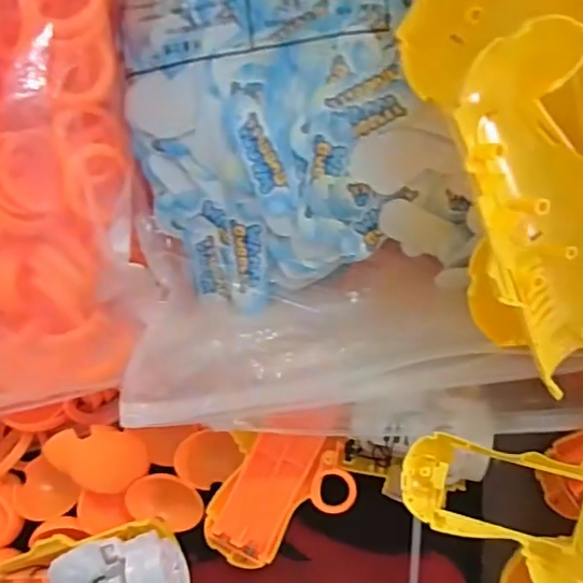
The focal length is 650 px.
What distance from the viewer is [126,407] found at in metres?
0.297

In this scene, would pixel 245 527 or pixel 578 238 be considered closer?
pixel 578 238

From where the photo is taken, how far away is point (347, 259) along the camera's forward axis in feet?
1.016

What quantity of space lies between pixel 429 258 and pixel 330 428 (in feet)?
0.319

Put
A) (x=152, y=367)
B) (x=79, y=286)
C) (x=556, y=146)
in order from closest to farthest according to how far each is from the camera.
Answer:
(x=556, y=146) < (x=152, y=367) < (x=79, y=286)

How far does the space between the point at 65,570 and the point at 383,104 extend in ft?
0.907

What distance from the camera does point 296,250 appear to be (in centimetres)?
30.7

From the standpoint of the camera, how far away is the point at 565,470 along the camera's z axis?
27.5 centimetres

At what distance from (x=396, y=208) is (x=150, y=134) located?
117 mm

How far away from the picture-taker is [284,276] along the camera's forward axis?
0.314 m

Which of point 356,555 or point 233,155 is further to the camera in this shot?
point 356,555

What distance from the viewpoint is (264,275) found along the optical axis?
31.5 cm

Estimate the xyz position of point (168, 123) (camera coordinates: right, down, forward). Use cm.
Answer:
(-5.5, -7.2, 30.8)

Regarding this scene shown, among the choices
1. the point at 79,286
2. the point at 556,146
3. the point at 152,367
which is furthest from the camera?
the point at 79,286

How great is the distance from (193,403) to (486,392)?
143 mm

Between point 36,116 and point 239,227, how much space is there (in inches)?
3.85

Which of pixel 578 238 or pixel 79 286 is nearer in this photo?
pixel 578 238

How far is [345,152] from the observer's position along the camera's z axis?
0.977 feet

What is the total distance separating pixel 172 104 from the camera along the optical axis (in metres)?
0.306

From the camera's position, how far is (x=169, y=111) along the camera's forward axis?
30.7cm

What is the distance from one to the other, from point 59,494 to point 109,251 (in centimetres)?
15.3

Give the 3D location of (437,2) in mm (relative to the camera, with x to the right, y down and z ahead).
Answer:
(56, -108, 272)

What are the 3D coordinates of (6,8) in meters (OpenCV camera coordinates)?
(-0.117, -0.113, 0.292)
